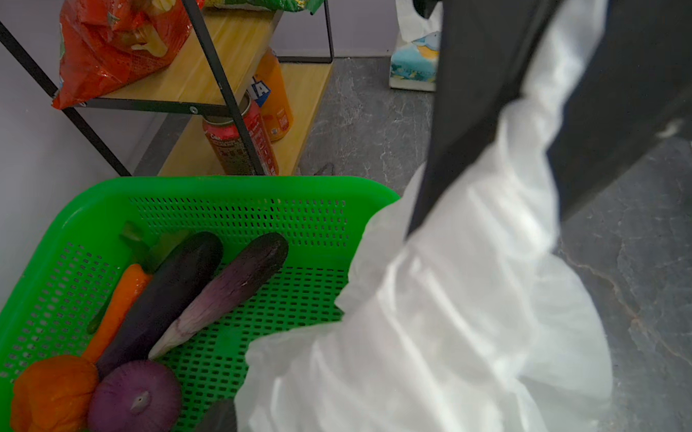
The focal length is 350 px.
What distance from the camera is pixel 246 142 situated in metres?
0.315

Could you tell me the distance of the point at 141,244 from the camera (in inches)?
15.46

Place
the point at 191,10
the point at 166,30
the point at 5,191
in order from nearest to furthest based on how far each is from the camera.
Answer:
the point at 191,10, the point at 166,30, the point at 5,191

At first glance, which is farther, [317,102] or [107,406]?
[317,102]

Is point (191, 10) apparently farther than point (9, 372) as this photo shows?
No

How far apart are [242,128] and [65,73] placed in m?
0.162

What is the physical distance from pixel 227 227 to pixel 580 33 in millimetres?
367

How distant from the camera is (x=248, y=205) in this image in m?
0.351

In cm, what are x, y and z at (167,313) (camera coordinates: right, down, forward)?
(-18.3, 9.3, 33.4)

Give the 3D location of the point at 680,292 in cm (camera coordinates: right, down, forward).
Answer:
(30.6, 6.7, 35.6)

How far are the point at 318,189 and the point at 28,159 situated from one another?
37.1 centimetres

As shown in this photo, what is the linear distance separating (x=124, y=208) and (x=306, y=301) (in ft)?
0.745

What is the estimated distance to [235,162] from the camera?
0.376 metres

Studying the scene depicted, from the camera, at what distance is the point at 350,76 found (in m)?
0.557

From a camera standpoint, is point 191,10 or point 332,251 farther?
point 332,251

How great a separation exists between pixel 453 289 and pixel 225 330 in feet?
1.155

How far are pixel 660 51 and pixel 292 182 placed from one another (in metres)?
0.295

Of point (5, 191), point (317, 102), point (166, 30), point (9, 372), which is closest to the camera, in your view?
point (166, 30)

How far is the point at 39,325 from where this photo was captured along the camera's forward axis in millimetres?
304

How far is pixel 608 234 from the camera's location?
390 mm

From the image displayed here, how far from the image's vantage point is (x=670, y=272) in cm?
36.6

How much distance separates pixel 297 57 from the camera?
581 millimetres

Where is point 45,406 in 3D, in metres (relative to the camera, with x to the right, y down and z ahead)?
(-0.245, 0.145, 0.254)
